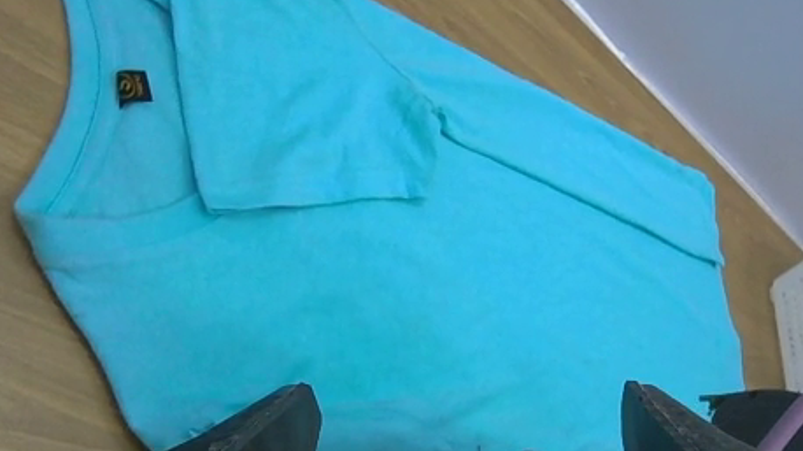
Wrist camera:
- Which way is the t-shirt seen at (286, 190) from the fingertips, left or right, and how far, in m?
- 0.113 m left, roughly.
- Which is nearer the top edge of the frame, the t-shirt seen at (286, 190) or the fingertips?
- The t-shirt seen at (286, 190) is nearer the top of the frame than the fingertips.
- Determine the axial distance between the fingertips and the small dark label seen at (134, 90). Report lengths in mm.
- 229 mm ahead.
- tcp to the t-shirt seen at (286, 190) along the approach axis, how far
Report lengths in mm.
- Approximately 224 mm.
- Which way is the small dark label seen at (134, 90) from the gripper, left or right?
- Left, no doubt.
